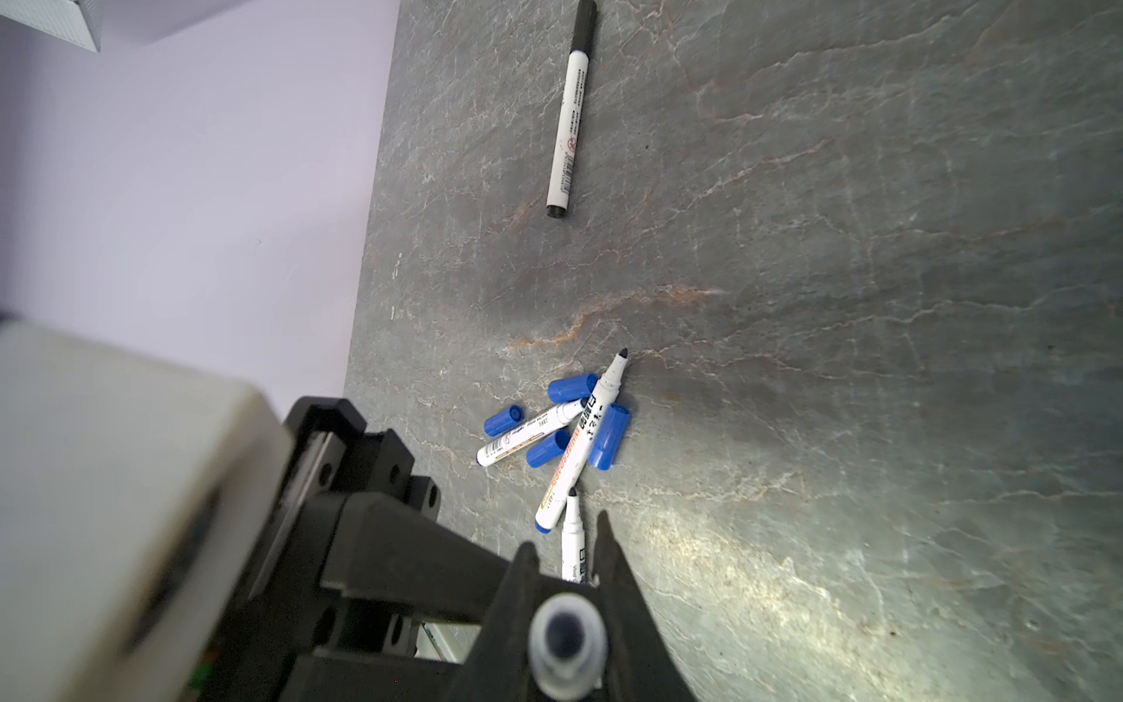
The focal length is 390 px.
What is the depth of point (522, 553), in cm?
8.4
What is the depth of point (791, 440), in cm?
16.4
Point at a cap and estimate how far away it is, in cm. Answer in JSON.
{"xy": [614, 425], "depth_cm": 21.9}
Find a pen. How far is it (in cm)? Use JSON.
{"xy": [563, 179], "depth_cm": 26.9}
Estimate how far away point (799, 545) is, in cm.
15.9
